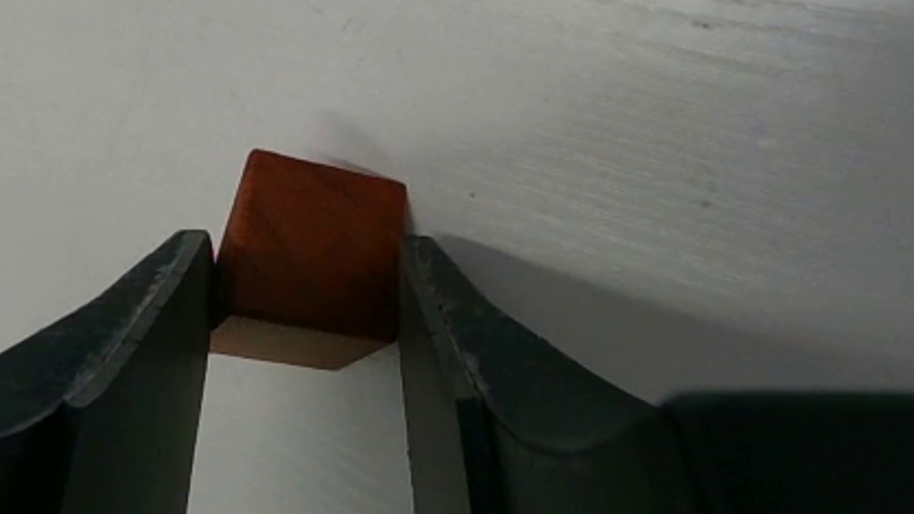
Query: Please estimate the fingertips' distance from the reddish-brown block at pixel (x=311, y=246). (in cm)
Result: 0.9
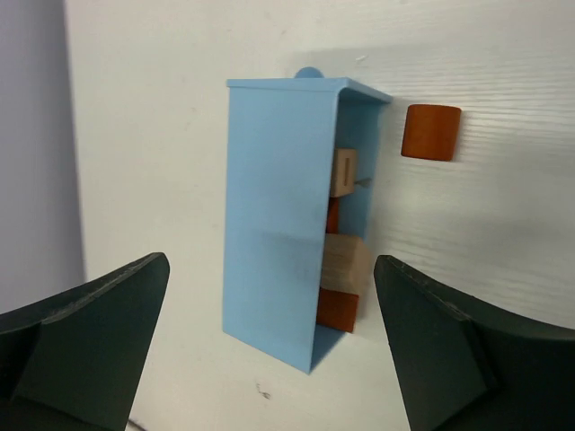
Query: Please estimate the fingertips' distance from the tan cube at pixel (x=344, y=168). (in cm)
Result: 9.9
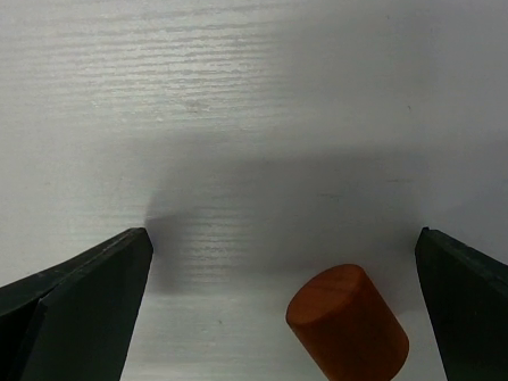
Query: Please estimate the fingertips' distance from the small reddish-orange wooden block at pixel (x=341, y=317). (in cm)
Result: 3.3
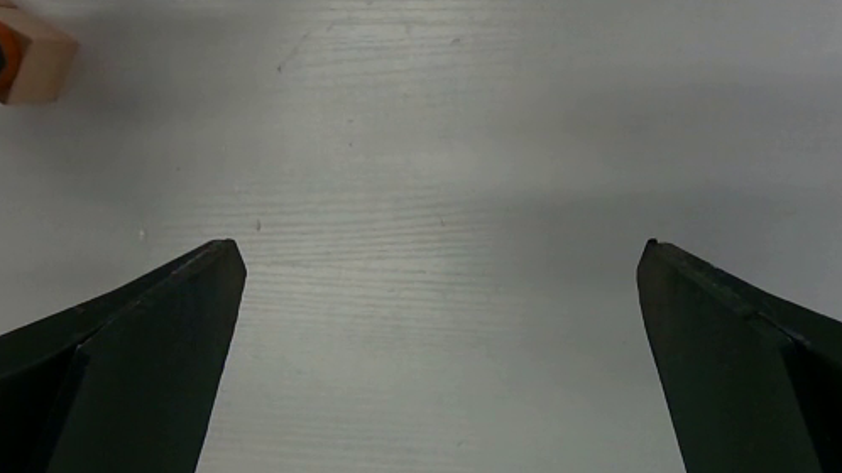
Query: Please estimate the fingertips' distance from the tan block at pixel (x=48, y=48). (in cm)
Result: 20.7
